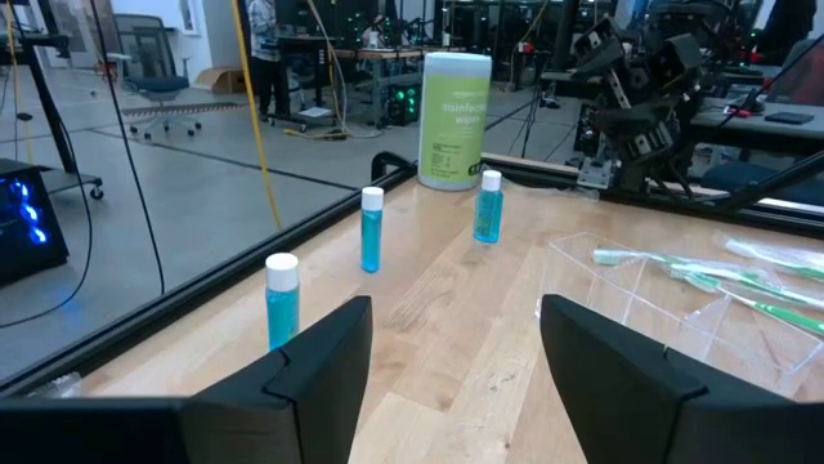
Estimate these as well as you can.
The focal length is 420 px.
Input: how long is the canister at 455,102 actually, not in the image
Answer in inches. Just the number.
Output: 8.4
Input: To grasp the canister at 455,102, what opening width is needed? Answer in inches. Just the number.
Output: 4.2
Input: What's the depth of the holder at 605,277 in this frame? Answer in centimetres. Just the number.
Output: 48.6
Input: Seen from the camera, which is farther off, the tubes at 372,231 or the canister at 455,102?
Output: canister
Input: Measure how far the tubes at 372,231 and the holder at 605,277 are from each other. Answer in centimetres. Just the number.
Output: 27.7
